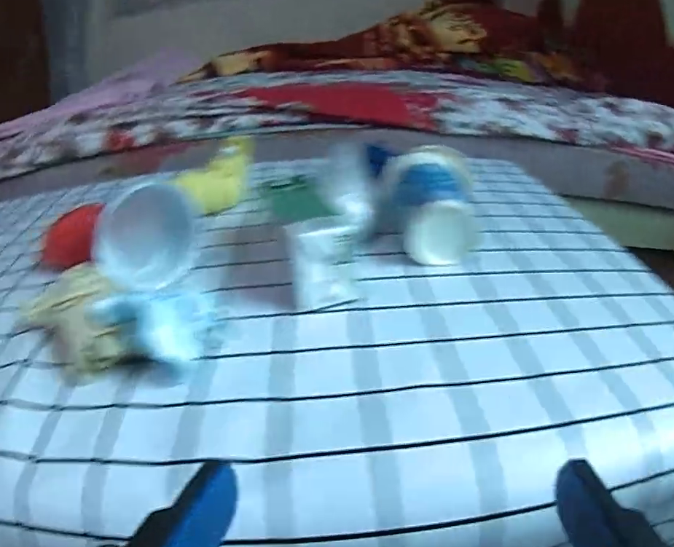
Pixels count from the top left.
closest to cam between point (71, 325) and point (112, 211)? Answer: point (71, 325)
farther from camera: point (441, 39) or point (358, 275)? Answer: point (441, 39)
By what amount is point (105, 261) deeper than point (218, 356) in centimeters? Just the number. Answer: 4.7
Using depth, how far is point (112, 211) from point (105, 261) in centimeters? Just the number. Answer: 3.7
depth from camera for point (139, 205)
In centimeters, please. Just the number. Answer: 31.2
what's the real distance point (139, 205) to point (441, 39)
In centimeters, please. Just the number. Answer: 135.9
